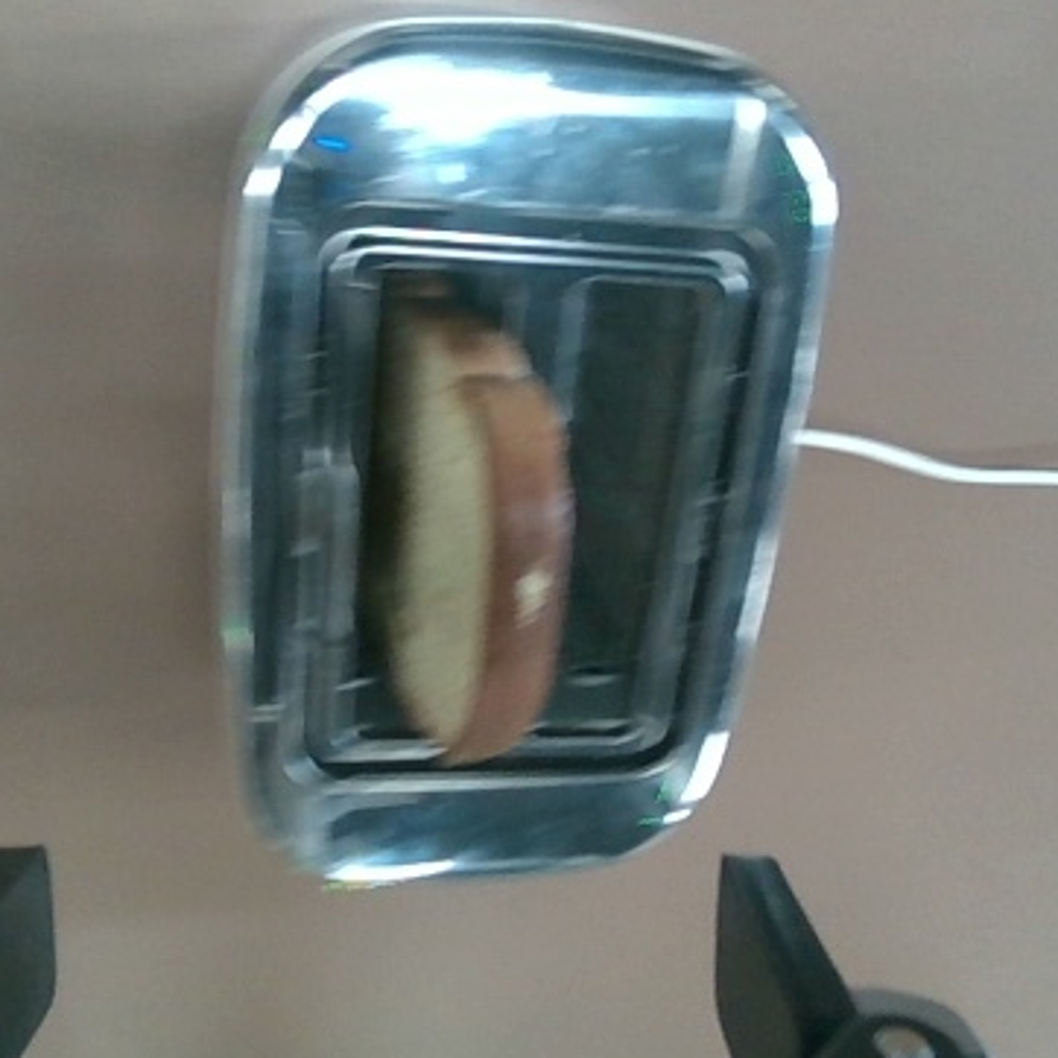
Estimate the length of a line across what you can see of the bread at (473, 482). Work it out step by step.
Real span ≈ 11.0 cm
Opposite edges: (473, 320), (473, 761)
Span in the image = 761 - 320 = 441 px
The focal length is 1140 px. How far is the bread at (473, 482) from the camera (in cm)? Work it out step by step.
Distance = focal length × real span / span in the image = 1140 × 11.0 / 441 = 28.4 cm
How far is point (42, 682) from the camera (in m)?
0.501
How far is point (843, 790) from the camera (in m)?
0.601
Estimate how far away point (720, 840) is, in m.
0.600
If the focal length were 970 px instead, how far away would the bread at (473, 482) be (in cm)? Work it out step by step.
Distance = focal length × real span / span in the image = 970 × 11.0 / 441 = 24.2 cm
